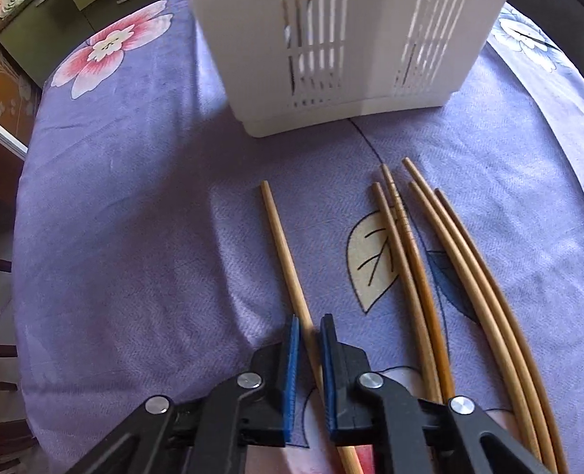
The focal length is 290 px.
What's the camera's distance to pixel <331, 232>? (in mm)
138
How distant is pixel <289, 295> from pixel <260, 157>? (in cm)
7.4
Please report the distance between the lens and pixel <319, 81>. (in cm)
12.2
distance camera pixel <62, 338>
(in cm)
13.4
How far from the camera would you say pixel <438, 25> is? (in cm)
9.1
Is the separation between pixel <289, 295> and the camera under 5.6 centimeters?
no
